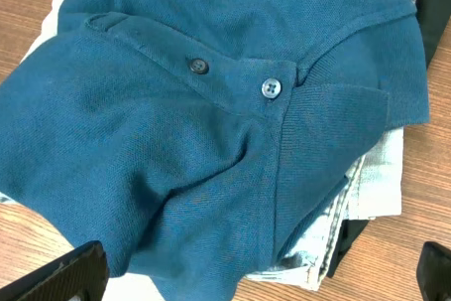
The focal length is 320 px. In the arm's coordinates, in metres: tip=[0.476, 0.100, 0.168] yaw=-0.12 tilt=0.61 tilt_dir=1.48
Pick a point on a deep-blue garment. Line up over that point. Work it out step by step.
Deep-blue garment: pixel (179, 168)
Going straight down, the gripper lands at: (265, 231)
Offset right in the image ≈ -0.045 m
Offset up in the image ≈ 0.032 m
Image right, in the arm's axes = (cos(yaw), sin(yaw)) = (cos(-0.12), sin(-0.12)) = (0.993, -0.120)
Image up, in the arm's axes = (-sin(yaw), cos(yaw)) = (0.120, 0.993)
Move = offset right × image right + offset up × image up = -0.045 × (0.993, -0.120) + 0.032 × (0.120, 0.993) = (-0.041, 0.037) m
Target = tip + move = (0.476, 0.100) + (-0.041, 0.037) = (0.435, 0.137) m
Length of the move = √((-0.041)² + 0.037²) = 0.055 m
Lined up before moving (within 0.02 m)? 0.055 ≥ 0.02, so no
